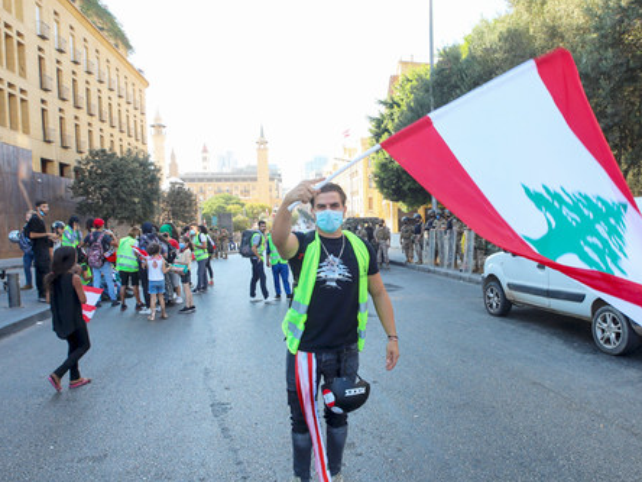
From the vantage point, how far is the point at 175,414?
4.57m

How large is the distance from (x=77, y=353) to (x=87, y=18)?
44.5m

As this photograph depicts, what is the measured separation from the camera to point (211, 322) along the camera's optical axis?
901 cm

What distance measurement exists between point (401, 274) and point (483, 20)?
10.7 metres

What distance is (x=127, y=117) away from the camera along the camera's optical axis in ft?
173

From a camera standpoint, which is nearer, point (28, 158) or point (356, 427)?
point (356, 427)

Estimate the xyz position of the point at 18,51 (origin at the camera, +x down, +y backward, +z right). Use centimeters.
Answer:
(-1107, -3208, -1756)

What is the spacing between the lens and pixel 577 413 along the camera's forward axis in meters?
4.18

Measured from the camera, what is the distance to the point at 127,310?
10.7 m

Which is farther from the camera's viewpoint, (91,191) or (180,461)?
(91,191)

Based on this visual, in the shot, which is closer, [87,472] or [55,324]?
[87,472]

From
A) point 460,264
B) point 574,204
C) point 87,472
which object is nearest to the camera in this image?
point 574,204

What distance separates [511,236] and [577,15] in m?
14.3

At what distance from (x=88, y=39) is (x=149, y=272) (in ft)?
133

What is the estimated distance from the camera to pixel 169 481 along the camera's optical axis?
339 cm

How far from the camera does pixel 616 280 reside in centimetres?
275

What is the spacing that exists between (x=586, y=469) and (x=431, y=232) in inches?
585

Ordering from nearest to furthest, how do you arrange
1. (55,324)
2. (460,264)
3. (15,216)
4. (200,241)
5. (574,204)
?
(574,204) → (55,324) → (200,241) → (460,264) → (15,216)

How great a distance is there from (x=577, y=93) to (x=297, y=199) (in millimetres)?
1742

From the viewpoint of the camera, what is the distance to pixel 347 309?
9.52ft

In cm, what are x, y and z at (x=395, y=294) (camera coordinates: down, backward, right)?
(121, -1171, 170)

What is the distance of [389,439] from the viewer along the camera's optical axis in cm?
386

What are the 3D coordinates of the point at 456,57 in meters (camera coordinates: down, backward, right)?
(-7.23, -20.12, 5.35)
